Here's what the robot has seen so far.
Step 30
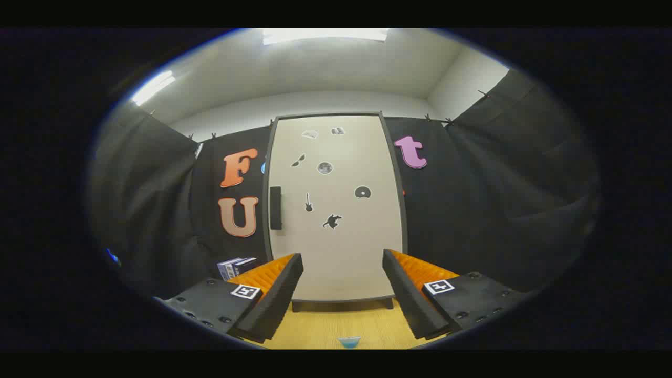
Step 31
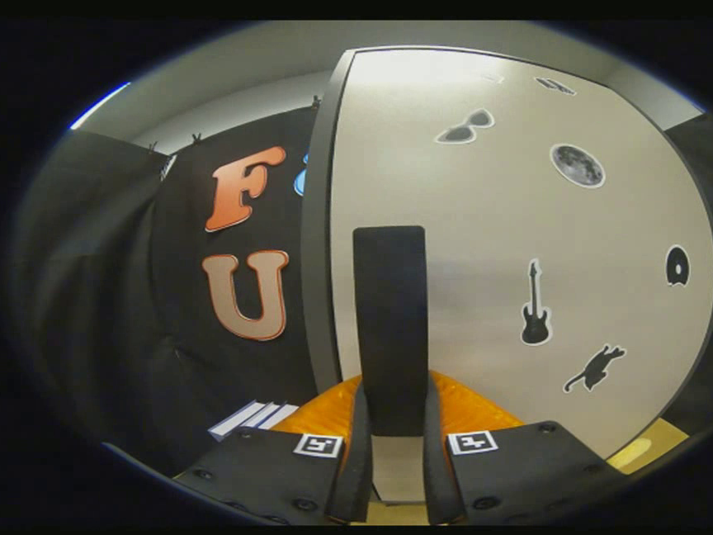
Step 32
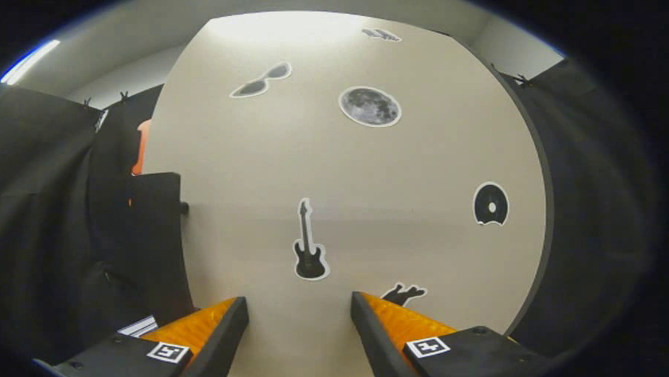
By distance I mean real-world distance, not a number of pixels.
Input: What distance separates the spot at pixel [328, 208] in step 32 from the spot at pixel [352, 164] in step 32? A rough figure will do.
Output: approximately 4 centimetres
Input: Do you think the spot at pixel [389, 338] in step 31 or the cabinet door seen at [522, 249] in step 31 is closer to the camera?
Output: the spot at pixel [389, 338] in step 31
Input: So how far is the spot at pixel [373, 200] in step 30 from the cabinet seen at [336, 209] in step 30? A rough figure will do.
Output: approximately 11 centimetres
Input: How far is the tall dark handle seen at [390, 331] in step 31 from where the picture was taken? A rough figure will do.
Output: approximately 12 centimetres
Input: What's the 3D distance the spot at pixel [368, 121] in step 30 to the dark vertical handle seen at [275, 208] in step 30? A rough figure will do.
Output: approximately 44 centimetres
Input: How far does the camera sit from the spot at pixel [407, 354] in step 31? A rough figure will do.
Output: approximately 12 centimetres
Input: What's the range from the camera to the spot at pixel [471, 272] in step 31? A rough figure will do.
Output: approximately 16 centimetres
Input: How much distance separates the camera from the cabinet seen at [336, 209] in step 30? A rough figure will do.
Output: approximately 47 centimetres
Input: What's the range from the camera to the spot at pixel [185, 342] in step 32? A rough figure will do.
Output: approximately 7 centimetres
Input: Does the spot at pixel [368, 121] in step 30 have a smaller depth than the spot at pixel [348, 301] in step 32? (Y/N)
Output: N
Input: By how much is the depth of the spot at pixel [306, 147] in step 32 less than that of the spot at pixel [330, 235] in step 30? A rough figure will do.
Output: 31 centimetres
